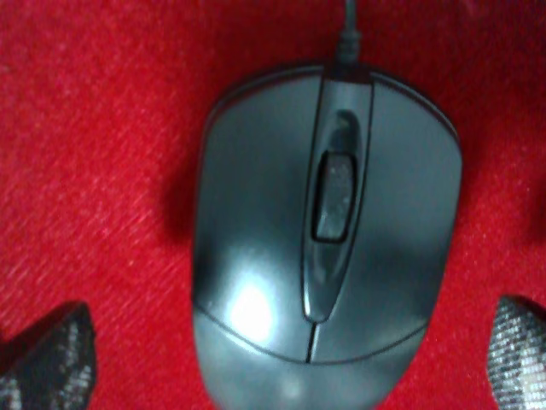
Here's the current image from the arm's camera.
**Question:** camera to the point at (529, 172) longer than camera to the point at (257, 82)? (Y/N)
**Answer:** Y.

**Question:** What depth does the camera see the point at (275, 291) at?
**Answer:** About 112 millimeters.

**Question:** Is it the case that the point at (219, 137) lies farther from the camera than the point at (107, 329)? (Y/N)
**Answer:** N.

**Question:** i need the depth for the point at (189, 73)
**Answer:** About 121 millimeters.

**Question:** Report the point-to-point distance between the point at (153, 81) and the point at (529, 172).
**Answer:** About 97 millimeters.

**Question:** Please tell me the depth of the point at (153, 81) as seen from the camera.
**Answer:** About 123 millimeters.

